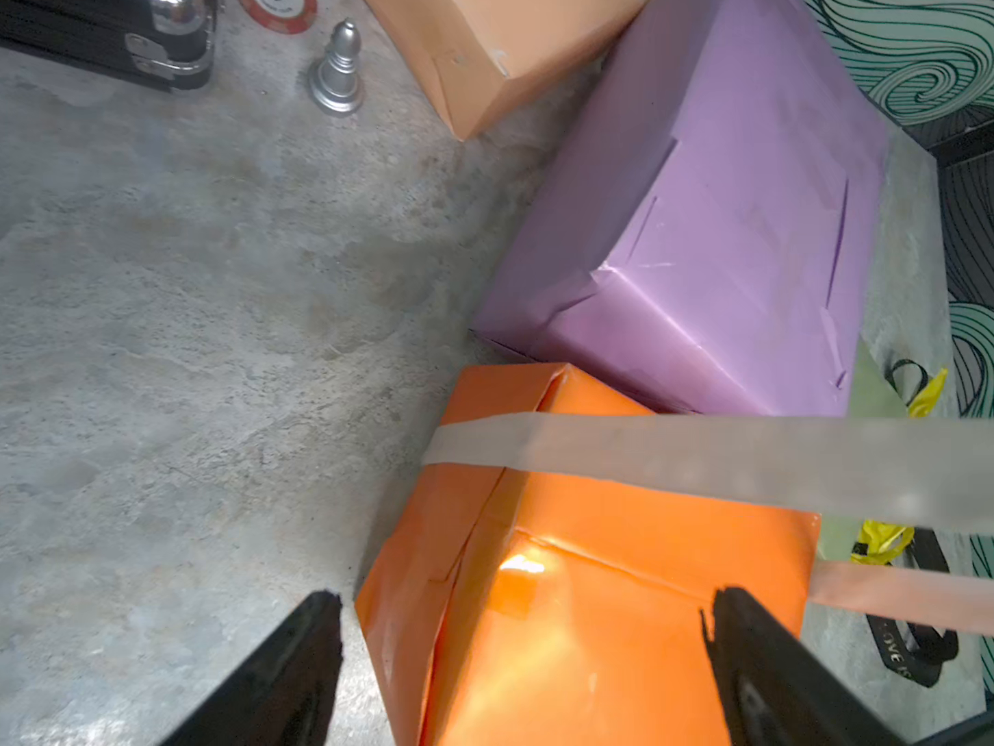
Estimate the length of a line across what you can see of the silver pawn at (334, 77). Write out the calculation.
Physical size ~ 4.1 cm
Edge pixels: (332, 31), (337, 115)
Size in the image = sqrt((337 - 332)**2 + (115 - 31)**2) = 84 px
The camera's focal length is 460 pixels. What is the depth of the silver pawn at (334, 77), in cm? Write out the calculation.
Distance = focal length * physical size / size in the image = 460 * 4.1 / 84 = 22.5 cm
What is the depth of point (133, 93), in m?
0.21
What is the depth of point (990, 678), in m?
0.61
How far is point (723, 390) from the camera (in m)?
0.20
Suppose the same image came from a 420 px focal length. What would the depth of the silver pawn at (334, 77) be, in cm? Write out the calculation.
Distance = focal length * physical size / size in the image = 420 * 4.1 / 84 = 20.5 cm
